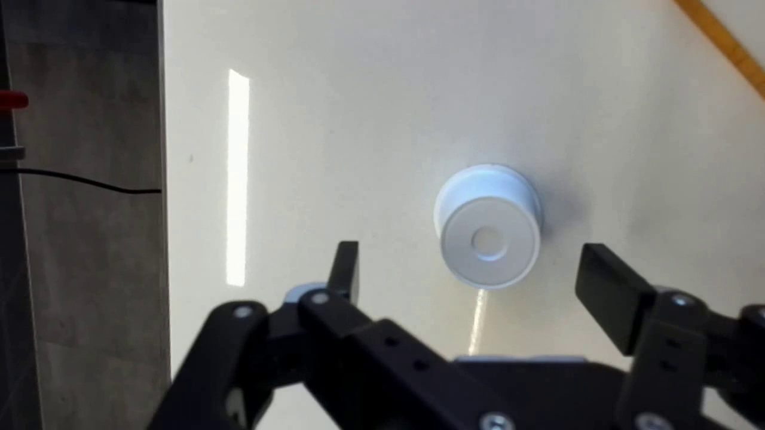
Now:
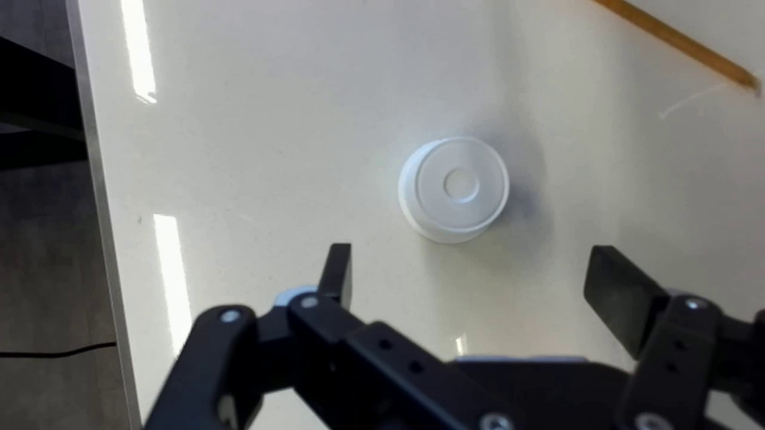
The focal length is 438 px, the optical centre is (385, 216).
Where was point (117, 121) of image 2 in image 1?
[186, 60]
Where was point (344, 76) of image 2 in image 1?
[413, 72]
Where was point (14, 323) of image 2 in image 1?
[95, 146]
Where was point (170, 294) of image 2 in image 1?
[210, 233]
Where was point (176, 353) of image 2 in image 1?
[206, 283]
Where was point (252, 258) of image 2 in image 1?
[285, 224]
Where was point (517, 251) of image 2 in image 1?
[534, 291]
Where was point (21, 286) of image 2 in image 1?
[103, 114]
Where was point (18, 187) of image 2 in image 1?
[109, 17]
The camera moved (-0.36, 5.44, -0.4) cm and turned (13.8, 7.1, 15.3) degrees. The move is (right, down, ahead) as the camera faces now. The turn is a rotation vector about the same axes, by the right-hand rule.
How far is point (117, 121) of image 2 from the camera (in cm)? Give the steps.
In image 1: (186, 60)
Lens distortion: small
Corrected for the turn = (186, 60) rotated by (-13.8, -7.1, -15.3) degrees = (105, 229)
Shift in y = 229 − 121 = 108 px
Pixels from centre = 229 − 216 = 13 px
Depth = (focal length × move down − pixels from centre × move ahead) ÷ shift = (438 × 5.44 − 13 × (-0.4)) ÷ 108 = (2382.72 − (-5.2)) ÷ 108 = 2387.92 ÷ 108 = 22.1 cm
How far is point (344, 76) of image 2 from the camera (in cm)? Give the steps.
In image 1: (413, 72)
Lens distortion: small
Corrected for the turn = (413, 72) rotated by (-13.8, -7.1, -15.3) degrees = (335, 186)
Shift in y = 186 − 76 = 110 px
Pixels from centre = 186 − 216 = -30 px
Depth = (focal length × move down − pixels from centre × move ahead) ÷ shift = (438 × 5.44 − (-30) × (-0.4)) ÷ 110 = (2382.72 − 12) ÷ 110 = 2370.72 ÷ 110 = 21.6 cm
